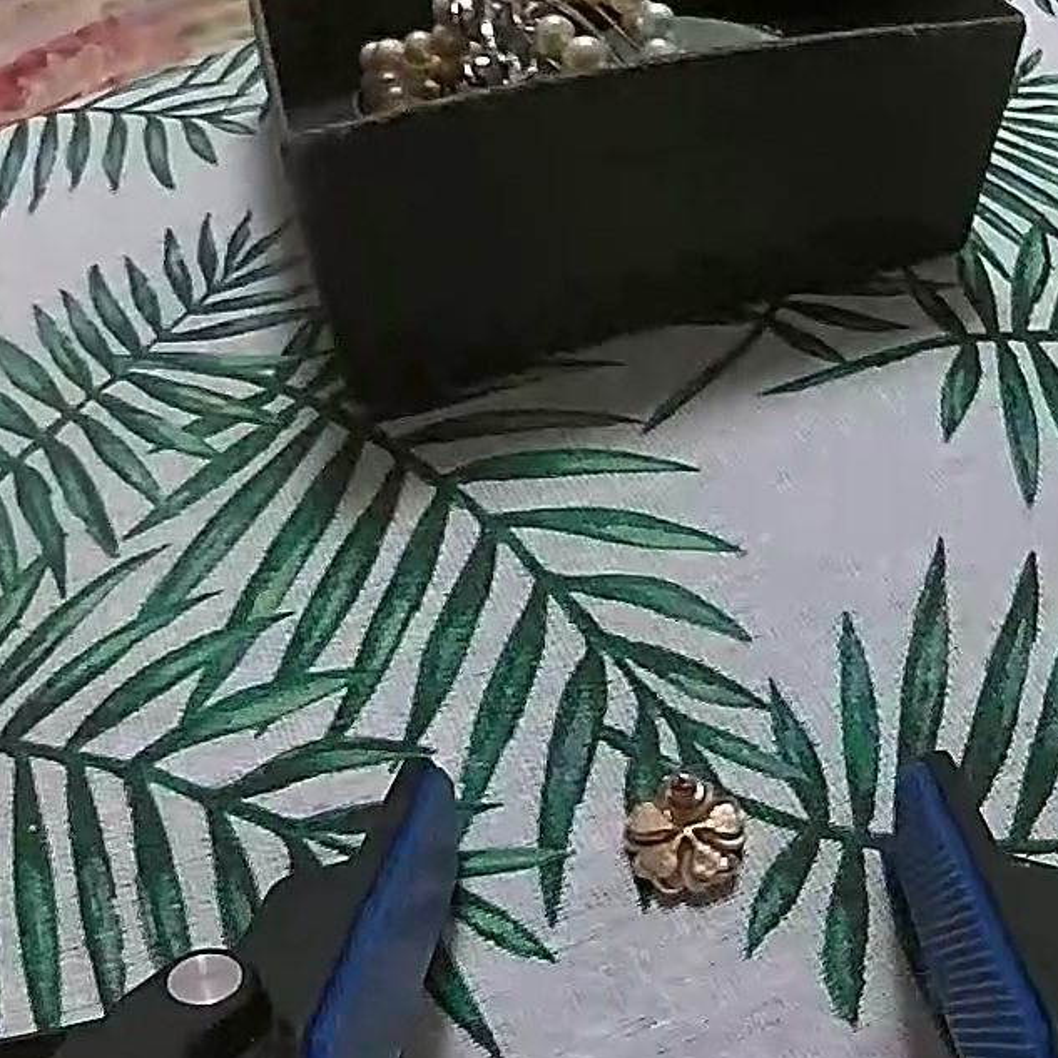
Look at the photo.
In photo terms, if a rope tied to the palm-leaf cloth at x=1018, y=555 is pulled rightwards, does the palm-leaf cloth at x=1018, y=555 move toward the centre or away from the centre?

Away from the centre

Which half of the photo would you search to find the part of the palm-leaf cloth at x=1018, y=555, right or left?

Right

